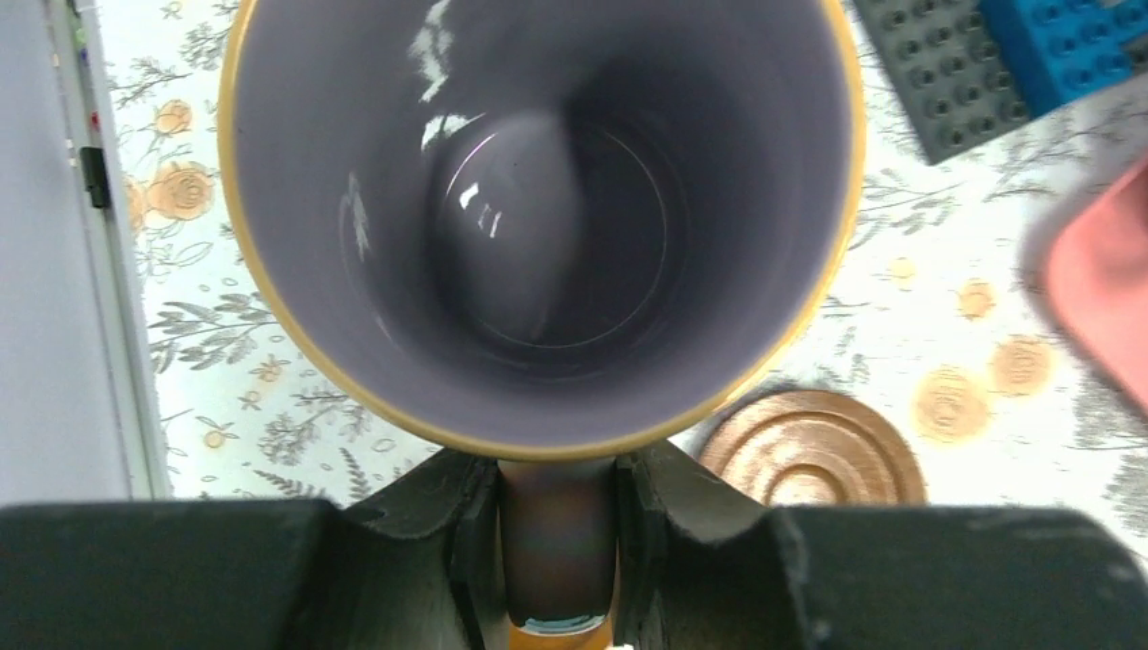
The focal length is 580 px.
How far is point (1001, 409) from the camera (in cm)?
27.9
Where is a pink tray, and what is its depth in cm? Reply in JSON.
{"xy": [1098, 256], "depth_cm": 28.0}
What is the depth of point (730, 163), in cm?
11.7
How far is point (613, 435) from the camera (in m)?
0.08
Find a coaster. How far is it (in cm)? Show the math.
Location: (807, 450)
Endpoints: (703, 449), (907, 447)
Size in pixels = sqrt((907 - 703)**2 + (449 - 447)**2) = 204 px
True size ~ 9.5 cm
Distance from the camera = focal length * true size / size in pixels = 580 * 9.5 / 204 = 27.0 cm
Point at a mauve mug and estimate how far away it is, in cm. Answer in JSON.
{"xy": [543, 179], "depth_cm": 15.7}
